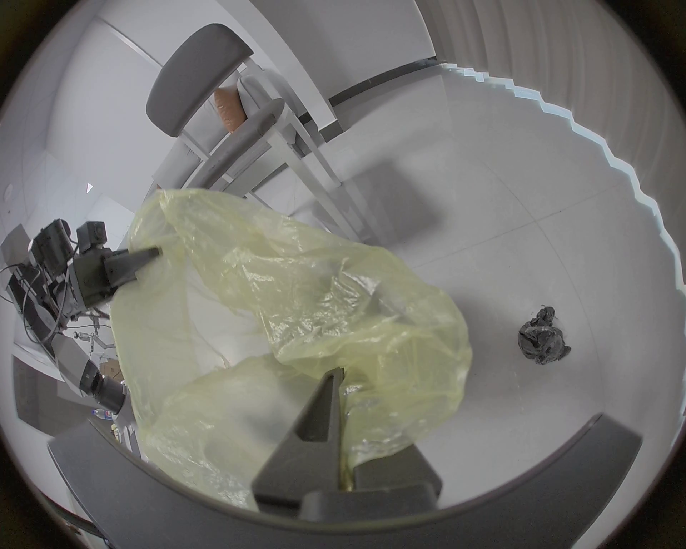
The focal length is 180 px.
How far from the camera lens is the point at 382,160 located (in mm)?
713

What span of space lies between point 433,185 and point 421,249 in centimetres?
25.0

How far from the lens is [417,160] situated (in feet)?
2.028

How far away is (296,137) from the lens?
1005 millimetres

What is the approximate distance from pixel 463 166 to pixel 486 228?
271 millimetres

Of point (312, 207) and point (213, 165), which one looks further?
point (312, 207)

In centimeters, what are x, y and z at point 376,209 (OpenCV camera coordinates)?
(11.6, -22.6, 61.9)

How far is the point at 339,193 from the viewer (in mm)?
752

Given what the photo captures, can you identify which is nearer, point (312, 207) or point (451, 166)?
point (451, 166)

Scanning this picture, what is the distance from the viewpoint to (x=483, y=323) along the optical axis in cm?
34.4

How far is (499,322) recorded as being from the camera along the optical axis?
1.070 feet

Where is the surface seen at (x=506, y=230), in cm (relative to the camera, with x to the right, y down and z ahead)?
(42.9, -11.7, 37.9)

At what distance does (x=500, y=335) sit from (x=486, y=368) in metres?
0.079

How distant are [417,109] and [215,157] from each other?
1.069 m

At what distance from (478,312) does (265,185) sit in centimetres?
141.2

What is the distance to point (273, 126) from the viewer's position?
25.4 centimetres

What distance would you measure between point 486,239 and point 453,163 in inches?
12.91

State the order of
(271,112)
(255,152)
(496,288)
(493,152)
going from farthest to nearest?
(493,152) > (496,288) > (255,152) > (271,112)

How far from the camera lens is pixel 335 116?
0.925 meters

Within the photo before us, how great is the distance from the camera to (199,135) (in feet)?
3.614

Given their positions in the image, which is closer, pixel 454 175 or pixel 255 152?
pixel 255 152

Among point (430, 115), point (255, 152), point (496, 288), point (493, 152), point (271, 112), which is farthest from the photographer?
point (430, 115)

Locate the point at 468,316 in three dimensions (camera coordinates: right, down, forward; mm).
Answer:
(287, 96, 367)
